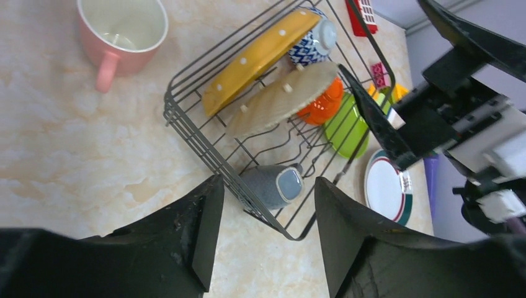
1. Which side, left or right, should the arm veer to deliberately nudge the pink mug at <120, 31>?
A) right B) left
B
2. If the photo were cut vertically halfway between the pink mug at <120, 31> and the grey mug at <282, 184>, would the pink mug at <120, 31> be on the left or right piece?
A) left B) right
A
